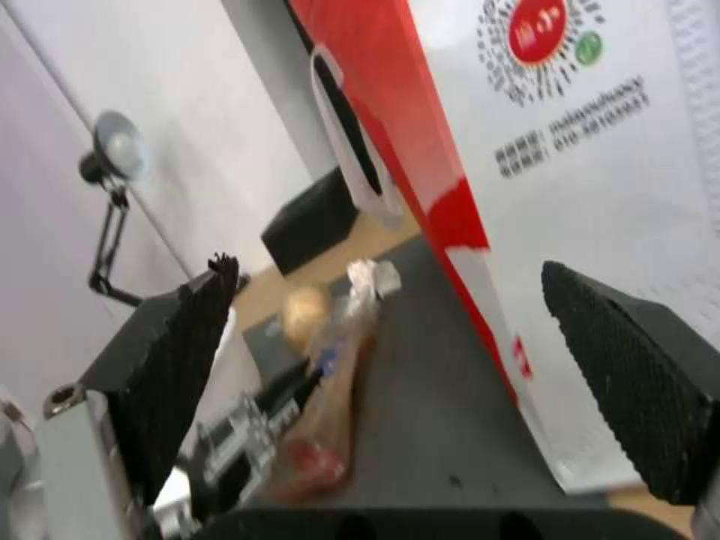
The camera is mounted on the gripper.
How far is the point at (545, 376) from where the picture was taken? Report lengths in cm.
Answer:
20.4 cm.
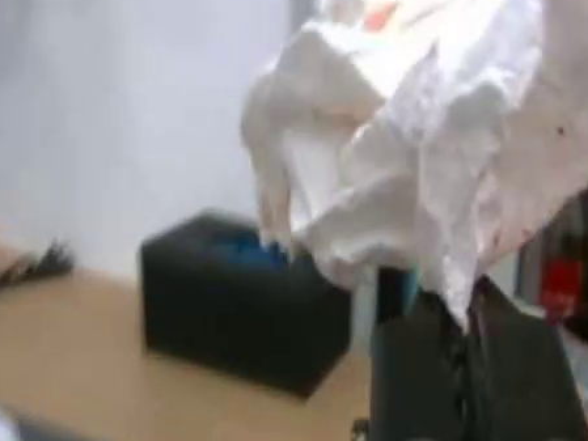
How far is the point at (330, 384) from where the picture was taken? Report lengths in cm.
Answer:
70.5 cm.
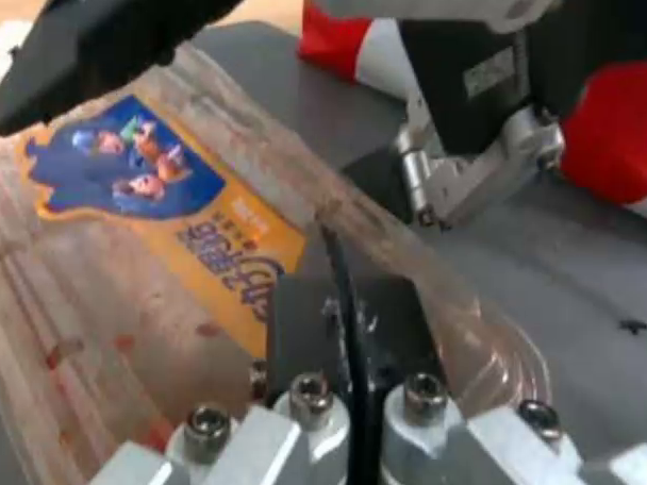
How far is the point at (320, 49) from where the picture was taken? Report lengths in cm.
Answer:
36.1 cm.
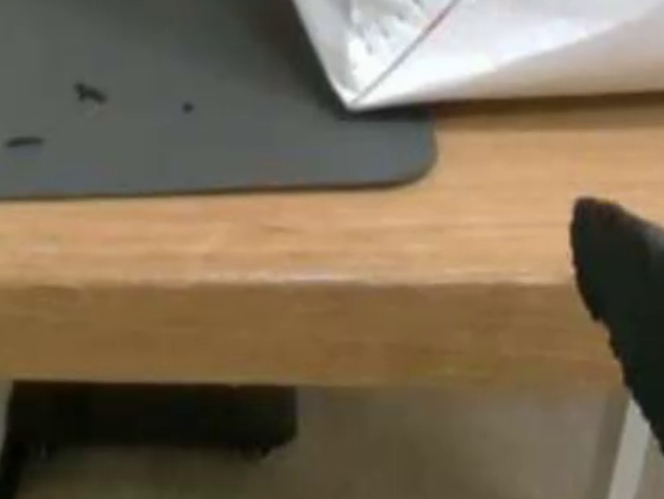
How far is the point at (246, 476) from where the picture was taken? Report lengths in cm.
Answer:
117.9 cm.
